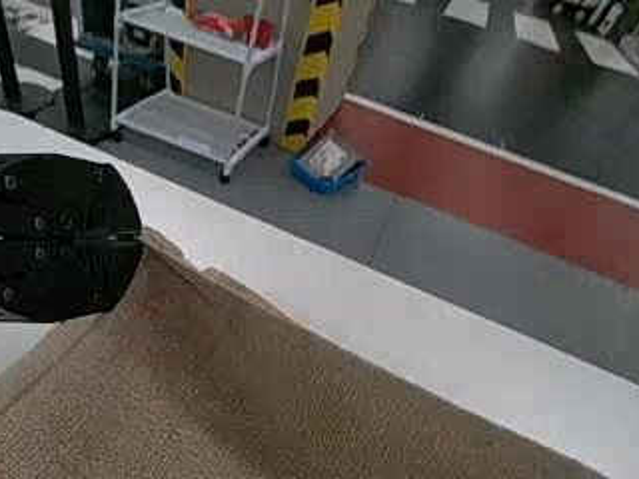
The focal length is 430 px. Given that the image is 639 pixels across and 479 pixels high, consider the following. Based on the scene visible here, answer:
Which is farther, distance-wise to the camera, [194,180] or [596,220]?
[596,220]

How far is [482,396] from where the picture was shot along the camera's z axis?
26.7cm

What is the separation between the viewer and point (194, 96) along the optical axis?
2031 mm

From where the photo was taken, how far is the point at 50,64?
83.45 inches

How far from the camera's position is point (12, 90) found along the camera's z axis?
5.492 ft

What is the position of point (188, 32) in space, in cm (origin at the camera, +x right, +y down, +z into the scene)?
(-48.6, -76.7, 155.8)

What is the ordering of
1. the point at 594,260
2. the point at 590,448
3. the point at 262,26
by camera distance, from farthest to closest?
the point at 594,260 → the point at 262,26 → the point at 590,448

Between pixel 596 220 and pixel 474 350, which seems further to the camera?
pixel 596 220

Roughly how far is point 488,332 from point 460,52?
456.8 centimetres

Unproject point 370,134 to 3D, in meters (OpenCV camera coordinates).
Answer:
(0.274, -0.577, 2.404)

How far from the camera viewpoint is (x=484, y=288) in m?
1.639

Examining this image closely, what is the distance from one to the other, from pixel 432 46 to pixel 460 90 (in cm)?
107.7

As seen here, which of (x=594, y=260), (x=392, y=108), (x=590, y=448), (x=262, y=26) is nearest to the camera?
(x=590, y=448)

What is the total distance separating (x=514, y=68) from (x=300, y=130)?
10.542 feet

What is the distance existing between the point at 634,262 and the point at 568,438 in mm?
2216

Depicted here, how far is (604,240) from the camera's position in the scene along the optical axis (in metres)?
2.161

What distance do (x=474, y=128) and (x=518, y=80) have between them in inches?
62.66

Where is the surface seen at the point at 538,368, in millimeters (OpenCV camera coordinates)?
(143, 85, 295)

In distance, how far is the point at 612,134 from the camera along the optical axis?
345.5cm

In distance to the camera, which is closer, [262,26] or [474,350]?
[474,350]

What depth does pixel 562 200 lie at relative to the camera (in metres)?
2.374

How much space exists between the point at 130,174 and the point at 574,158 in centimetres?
313.9

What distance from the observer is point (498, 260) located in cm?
179.6
